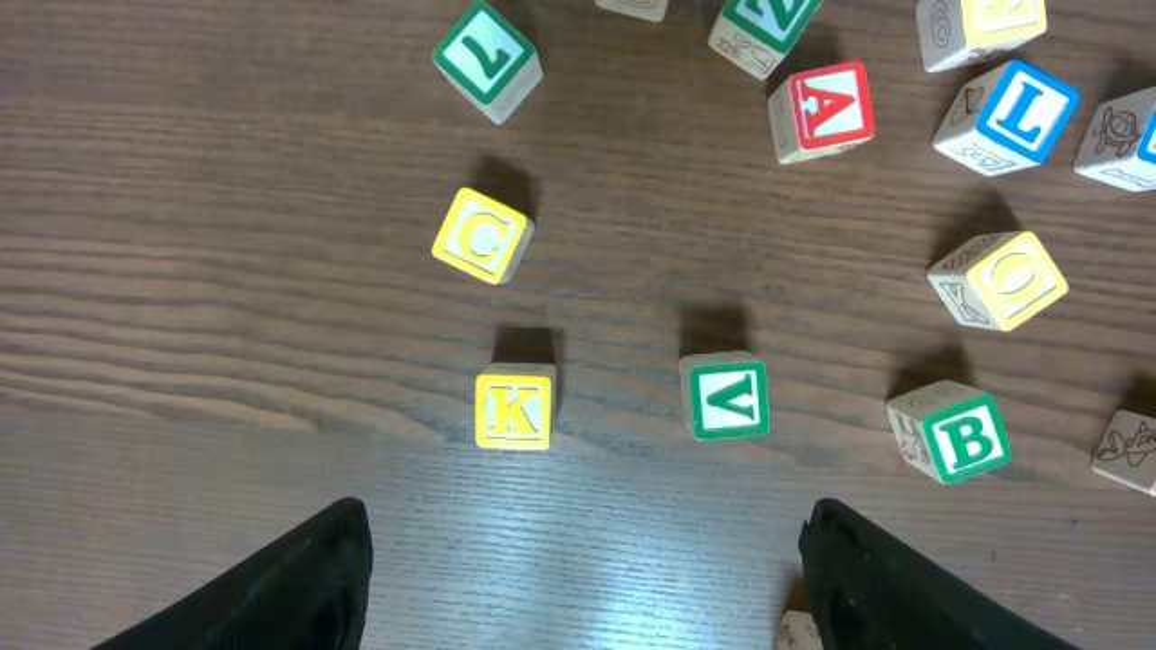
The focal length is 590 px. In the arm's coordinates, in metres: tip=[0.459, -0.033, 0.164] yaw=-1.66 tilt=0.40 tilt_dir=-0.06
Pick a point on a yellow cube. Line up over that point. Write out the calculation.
Yellow cube: pixel (483, 237)
Where the gripper would land: (584, 378)
Error right in the picture ~ -0.040 m
Error up in the picture ~ 0.060 m
Picture right, in the arm's axes = (cos(yaw), sin(yaw)) = (cos(-1.66), sin(-1.66)) = (-0.089, -0.996)
Picture up, in the arm's axes = (-sin(yaw), cos(yaw)) = (0.996, -0.089)
Move = error right * picture right + error up * picture up = -0.040 * (-0.089, -0.996) + 0.060 * (0.996, -0.089) = (0.063, 0.035) m
Goal = tip + move = (0.459, -0.033) + (0.063, 0.035) = (0.522, 0.002) m
Length of the move = sqrt(0.063**2 + 0.035**2) = 0.072 m
Lined up before the move (within 0.02 m)? 0.072 >= 0.02, so no
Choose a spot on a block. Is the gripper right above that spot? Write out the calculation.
Block: pixel (1014, 109)
Where the gripper would land: (584, 378)
Error right in the picture ~ 0.162 m
Error up in the picture ~ 0.110 m
Picture right, in the arm's axes = (cos(yaw), sin(yaw)) = (cos(-1.66), sin(-1.66)) = (-0.089, -0.996)
Picture up, in the arm's axes = (-sin(yaw), cos(yaw)) = (0.996, -0.089)
Move = error right * picture right + error up * picture up = 0.162 * (-0.089, -0.996) + 0.110 * (0.996, -0.089) = (0.095, -0.171) m
Goal = tip + move = (0.459, -0.033) + (0.095, -0.171) = (0.554, -0.204) m
Length of the move = sqrt(0.095**2 + (-0.171)**2) = 0.196 m
Lined up (within 0.02 m)? 0.196 >= 0.02, so no
